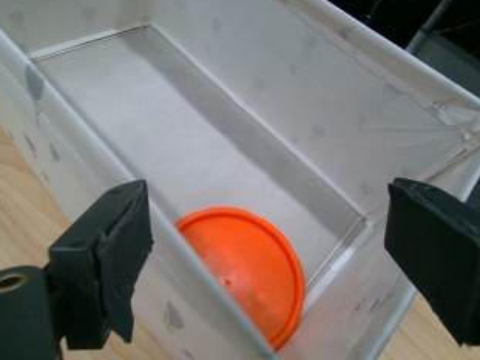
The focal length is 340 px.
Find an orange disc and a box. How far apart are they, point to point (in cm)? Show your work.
Orange disc: at (244, 249), depth ≈ 35.6 cm
Box: at (227, 93), depth ≈ 48.5 cm
Difference in the image plane ≈ 19.8 cm
Depth difference = 48.5 - 35.6 = 12.9 cm
Total distance = √(difference in the image plane² + depth difference²) = √(19.8² + 12.9²) = 23.6 cm
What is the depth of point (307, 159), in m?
0.444
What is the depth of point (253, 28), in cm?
40.7
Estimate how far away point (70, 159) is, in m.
0.192
